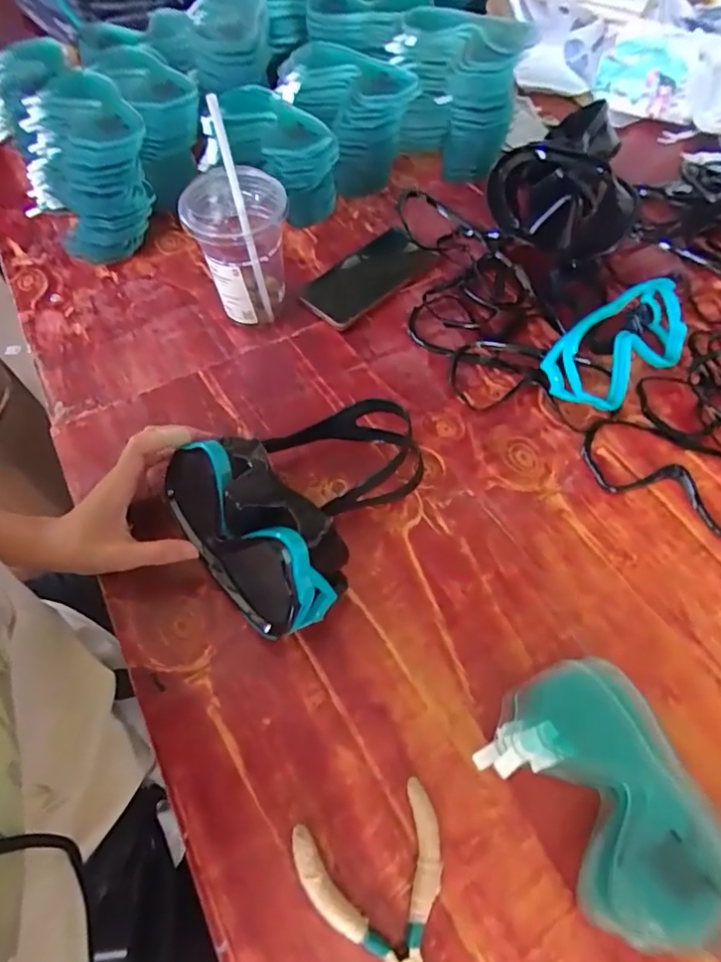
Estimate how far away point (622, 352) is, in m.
0.520
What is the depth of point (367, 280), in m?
0.607
